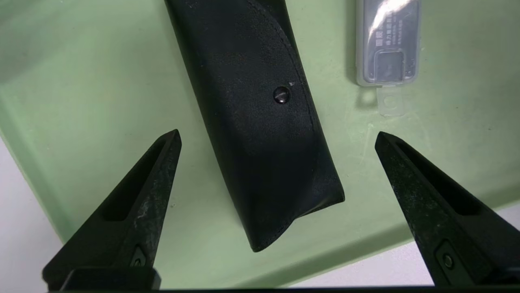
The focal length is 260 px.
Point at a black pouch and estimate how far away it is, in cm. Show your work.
Position in the image: (260, 122)
Endpoints: (206, 127), (310, 94)
Size in the image = √((310 − 206)² + (127 − 94)²) = 109 px
Real size ≈ 6.6 cm
Depth = focal length × real size ÷ size in the image = 260 × 6.6 ÷ 109 = 15.7 cm
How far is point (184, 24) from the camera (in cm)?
14.7
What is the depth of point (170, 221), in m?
0.206
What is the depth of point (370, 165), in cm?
18.7
